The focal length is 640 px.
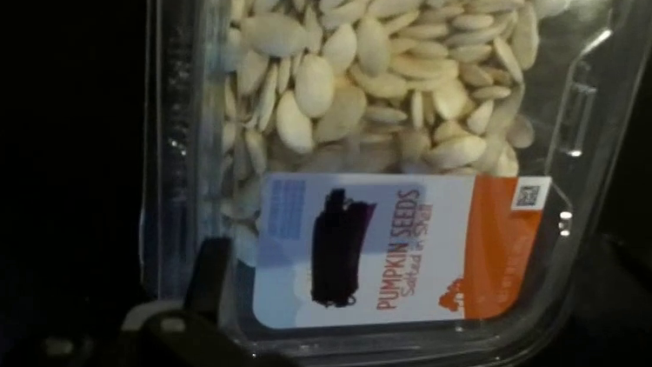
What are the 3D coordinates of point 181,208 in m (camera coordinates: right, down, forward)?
(-0.046, 0.008, 0.202)

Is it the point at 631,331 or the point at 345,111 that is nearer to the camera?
the point at 631,331

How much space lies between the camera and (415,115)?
218 mm

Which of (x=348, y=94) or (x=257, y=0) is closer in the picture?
(x=257, y=0)

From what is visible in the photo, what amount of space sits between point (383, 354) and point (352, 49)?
0.102 m

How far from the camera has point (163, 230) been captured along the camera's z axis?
0.671 feet

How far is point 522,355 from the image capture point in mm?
231

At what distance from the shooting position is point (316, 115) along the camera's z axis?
20.9 cm

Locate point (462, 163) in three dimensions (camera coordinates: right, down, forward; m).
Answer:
(0.046, -0.007, 0.222)

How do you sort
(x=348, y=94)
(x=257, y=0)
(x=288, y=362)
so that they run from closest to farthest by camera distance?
(x=288, y=362), (x=257, y=0), (x=348, y=94)

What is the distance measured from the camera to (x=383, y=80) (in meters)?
0.212

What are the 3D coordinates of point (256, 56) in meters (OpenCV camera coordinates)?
(-0.021, -0.038, 0.192)

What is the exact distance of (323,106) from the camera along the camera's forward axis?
209mm

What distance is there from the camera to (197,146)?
19.5 centimetres

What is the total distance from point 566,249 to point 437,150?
0.184 feet

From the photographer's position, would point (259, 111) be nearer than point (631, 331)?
No

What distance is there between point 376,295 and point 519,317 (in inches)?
2.25

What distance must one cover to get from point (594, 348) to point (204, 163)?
267 mm

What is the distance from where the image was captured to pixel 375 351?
0.215 metres

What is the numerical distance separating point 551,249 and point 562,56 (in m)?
0.065

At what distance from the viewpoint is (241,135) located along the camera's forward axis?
201 mm

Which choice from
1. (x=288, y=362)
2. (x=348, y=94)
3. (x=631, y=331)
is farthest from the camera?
(x=348, y=94)

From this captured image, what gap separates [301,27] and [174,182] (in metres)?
0.062
